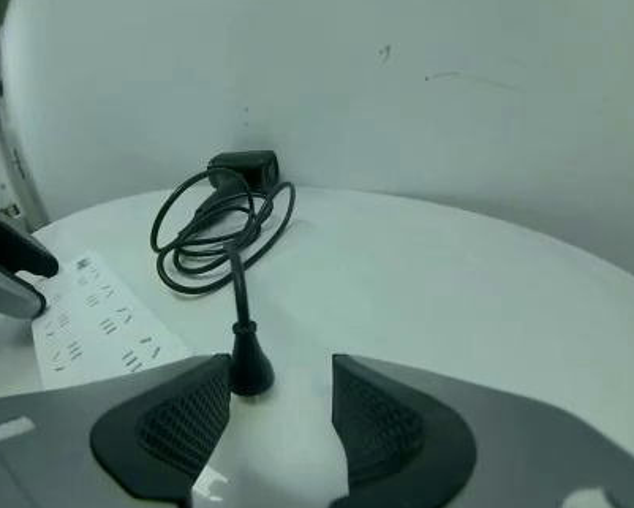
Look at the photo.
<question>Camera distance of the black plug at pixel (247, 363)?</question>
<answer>Approximately 11.4 centimetres.</answer>
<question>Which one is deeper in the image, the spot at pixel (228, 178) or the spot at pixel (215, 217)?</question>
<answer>The spot at pixel (228, 178).</answer>
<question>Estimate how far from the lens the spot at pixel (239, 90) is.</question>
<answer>Approximately 36.6 centimetres.</answer>
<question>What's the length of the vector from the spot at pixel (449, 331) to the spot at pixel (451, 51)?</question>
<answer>Approximately 34.7 centimetres.</answer>
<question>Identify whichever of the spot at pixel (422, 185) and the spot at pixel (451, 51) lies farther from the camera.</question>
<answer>The spot at pixel (422, 185).</answer>
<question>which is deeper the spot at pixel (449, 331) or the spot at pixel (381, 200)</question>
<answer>The spot at pixel (381, 200).</answer>
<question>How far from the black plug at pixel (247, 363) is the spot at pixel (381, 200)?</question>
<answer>Approximately 32.3 centimetres.</answer>
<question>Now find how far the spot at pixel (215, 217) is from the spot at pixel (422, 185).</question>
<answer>Approximately 31.9 centimetres.</answer>
